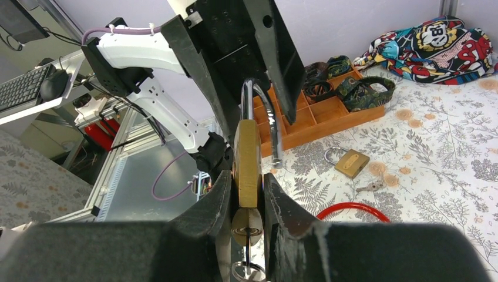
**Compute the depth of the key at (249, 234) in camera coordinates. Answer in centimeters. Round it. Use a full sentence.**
The camera is separated from the key at (249, 234) by 12 cm.

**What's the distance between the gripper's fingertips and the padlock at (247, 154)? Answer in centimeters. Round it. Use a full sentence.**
The separation between the fingertips and the padlock at (247, 154) measures 3 cm.

